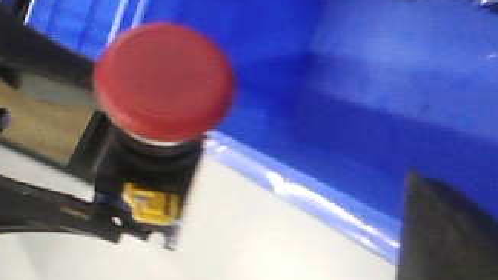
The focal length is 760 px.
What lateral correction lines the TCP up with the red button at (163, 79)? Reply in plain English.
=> It comes to 8 millimetres to the left.
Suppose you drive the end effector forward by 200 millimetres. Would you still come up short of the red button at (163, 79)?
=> no
